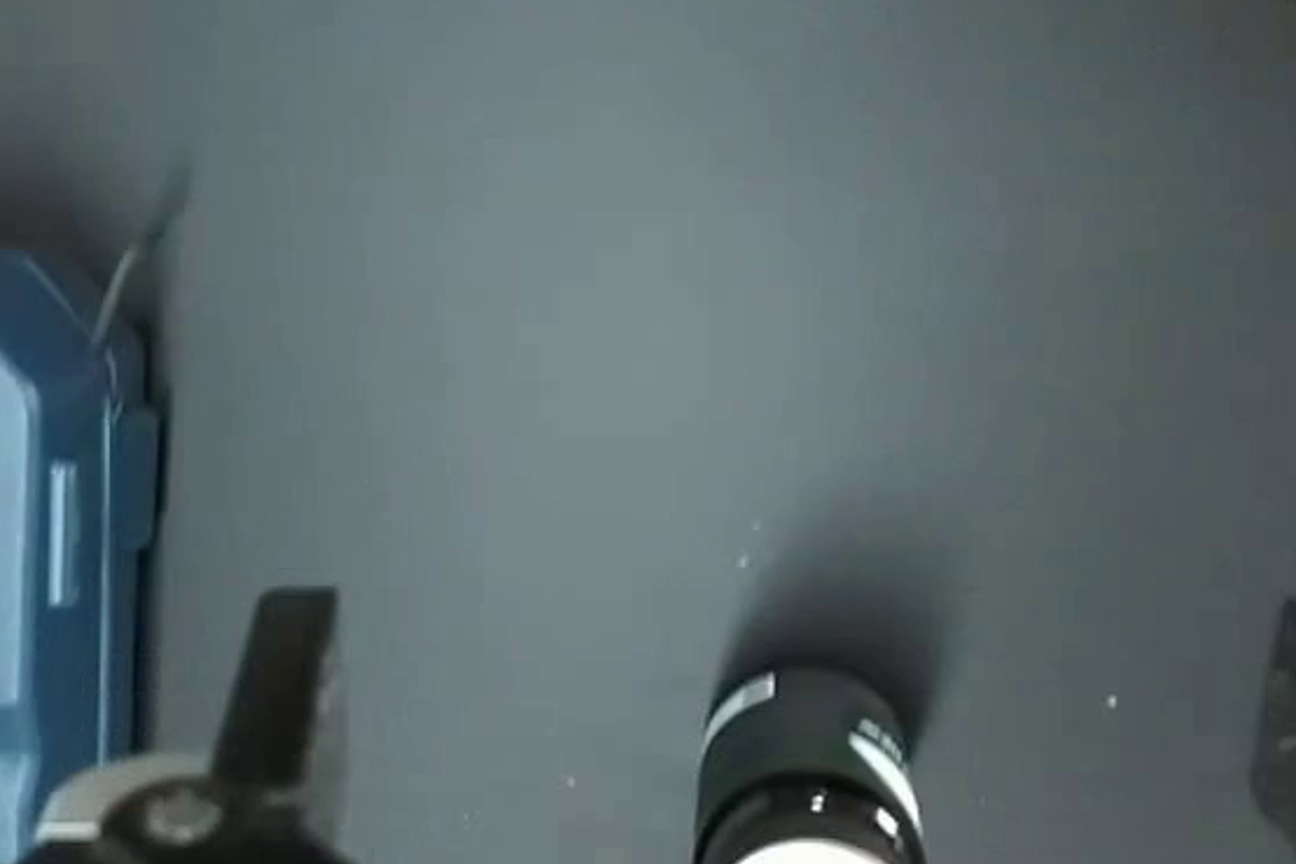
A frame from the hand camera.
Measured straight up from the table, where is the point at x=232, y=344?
Its height is 0.0 in.
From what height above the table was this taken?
It's 20.4 in up.
